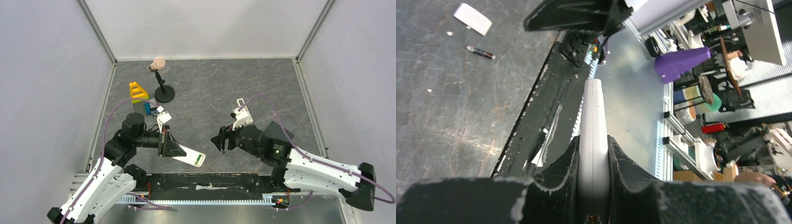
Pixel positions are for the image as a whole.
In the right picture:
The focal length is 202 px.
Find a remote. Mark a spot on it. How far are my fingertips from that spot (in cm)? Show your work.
Where the fingertips would meet: pixel (594, 138), depth ≈ 14.9 cm
Remote: pixel (592, 107), depth ≈ 14.6 cm
Forward = object depth - fingertip depth = 14.6 - 14.9 = -0.3 cm
Right of the fingertips ≈ -0.1 cm
Down from the fingertips ≈ -2.3 cm
Straight-line distance = sqrt(forward^2 + right^2 + down^2) = sqrt((-0.3)^2 + (-0.1)^2 + (-2.3)^2) = 2.3 cm
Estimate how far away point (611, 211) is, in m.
0.089
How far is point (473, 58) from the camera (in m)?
0.323
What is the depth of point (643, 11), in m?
0.742
